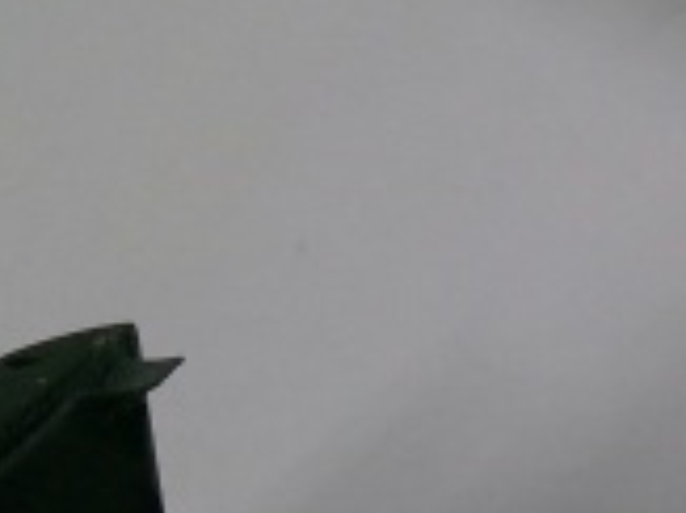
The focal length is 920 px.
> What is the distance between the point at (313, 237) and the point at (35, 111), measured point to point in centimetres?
approximately 10.6 centimeters
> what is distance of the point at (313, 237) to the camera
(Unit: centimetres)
approximately 19.9 centimeters
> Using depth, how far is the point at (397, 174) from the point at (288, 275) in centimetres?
approximately 3.2 centimeters
